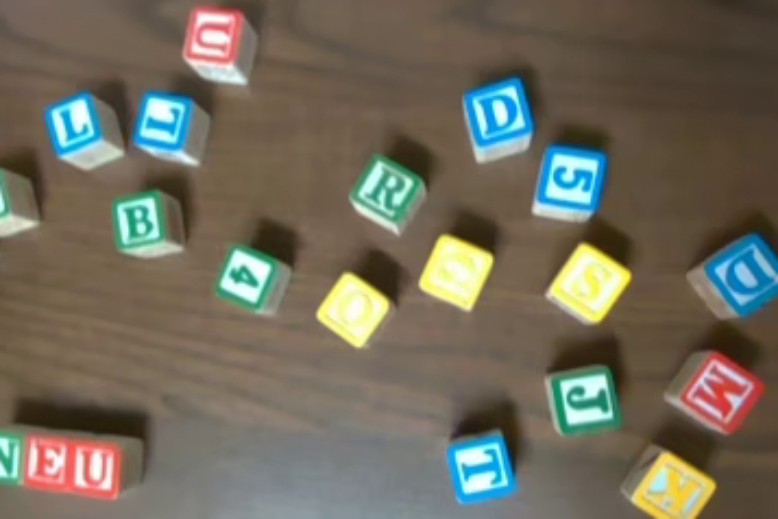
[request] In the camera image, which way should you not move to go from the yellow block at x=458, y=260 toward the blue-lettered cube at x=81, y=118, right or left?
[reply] right
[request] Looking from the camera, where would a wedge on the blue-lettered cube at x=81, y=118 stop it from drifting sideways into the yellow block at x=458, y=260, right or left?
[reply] right
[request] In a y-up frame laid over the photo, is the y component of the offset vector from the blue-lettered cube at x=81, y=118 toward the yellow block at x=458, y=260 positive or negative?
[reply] negative
